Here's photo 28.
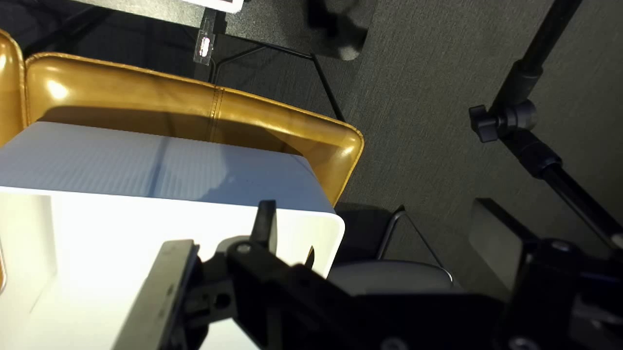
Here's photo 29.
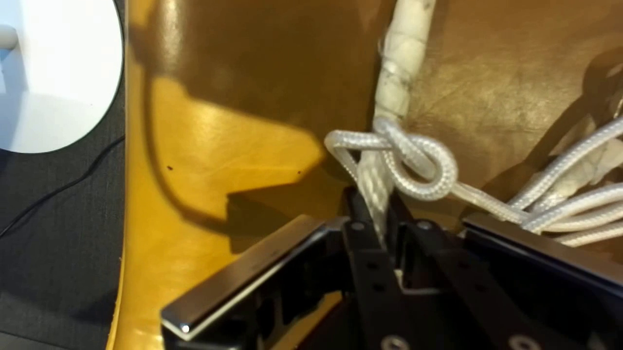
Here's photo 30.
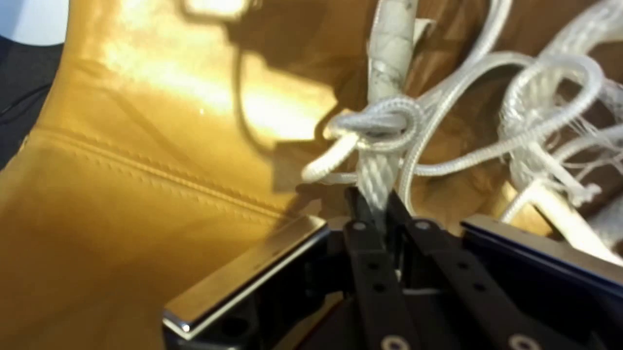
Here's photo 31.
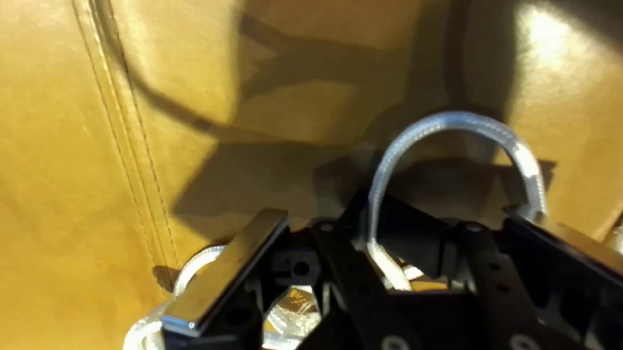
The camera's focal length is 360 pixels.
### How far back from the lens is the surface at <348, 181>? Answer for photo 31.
156 millimetres

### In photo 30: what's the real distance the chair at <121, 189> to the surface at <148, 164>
22 millimetres

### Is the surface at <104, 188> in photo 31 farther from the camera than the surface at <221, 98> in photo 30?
no

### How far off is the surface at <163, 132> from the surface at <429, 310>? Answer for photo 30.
199 millimetres

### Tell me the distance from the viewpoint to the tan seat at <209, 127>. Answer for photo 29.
162 millimetres

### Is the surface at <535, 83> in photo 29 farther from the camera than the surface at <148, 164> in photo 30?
no

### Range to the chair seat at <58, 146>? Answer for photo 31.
143 millimetres

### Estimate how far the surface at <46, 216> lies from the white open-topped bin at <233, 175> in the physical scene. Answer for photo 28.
294 millimetres

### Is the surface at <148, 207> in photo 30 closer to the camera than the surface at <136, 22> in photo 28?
yes

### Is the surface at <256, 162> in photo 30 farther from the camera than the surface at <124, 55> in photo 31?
yes

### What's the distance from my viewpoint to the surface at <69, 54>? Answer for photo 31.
126 millimetres

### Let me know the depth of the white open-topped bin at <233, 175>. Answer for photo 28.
421 millimetres

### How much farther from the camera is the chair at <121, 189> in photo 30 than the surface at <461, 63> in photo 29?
70 millimetres

